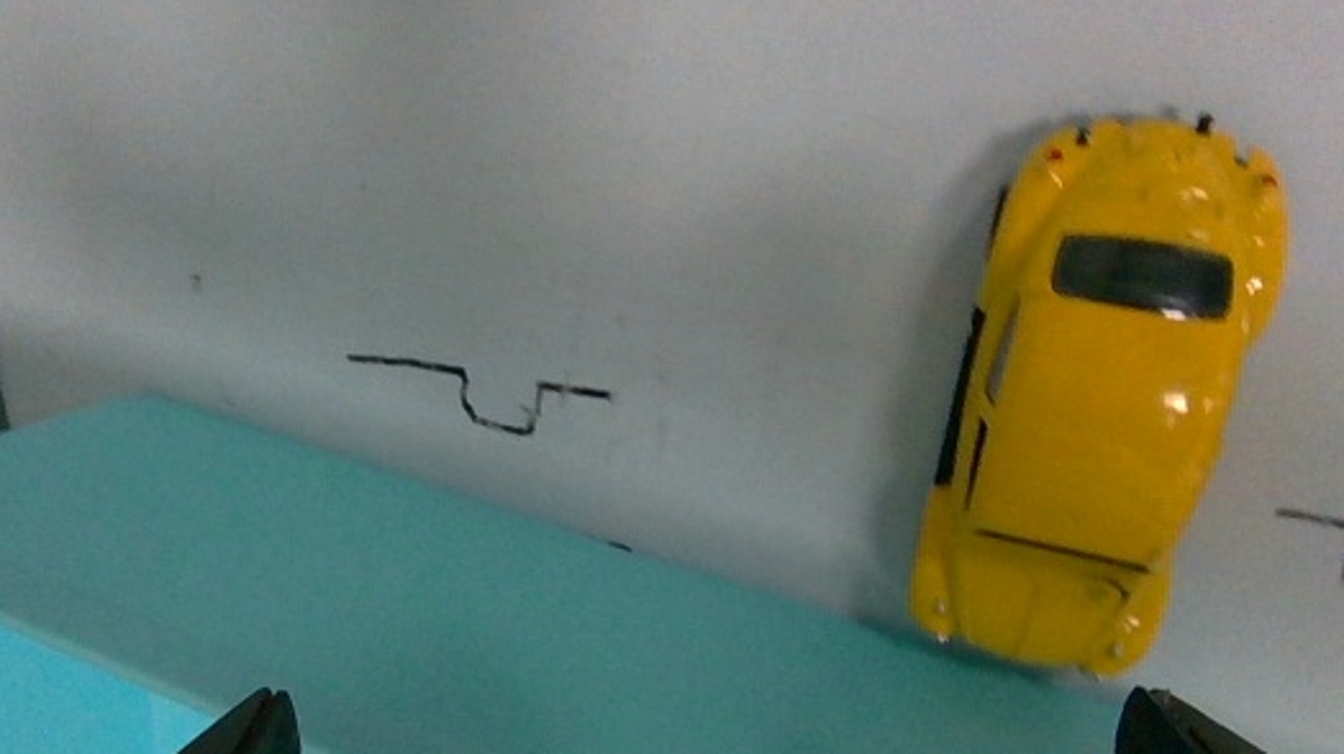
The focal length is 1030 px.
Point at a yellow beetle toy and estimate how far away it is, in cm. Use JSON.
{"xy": [1104, 385], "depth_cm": 16.8}
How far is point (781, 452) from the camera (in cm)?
23.1
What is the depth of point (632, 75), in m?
0.210
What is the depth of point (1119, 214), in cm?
16.2
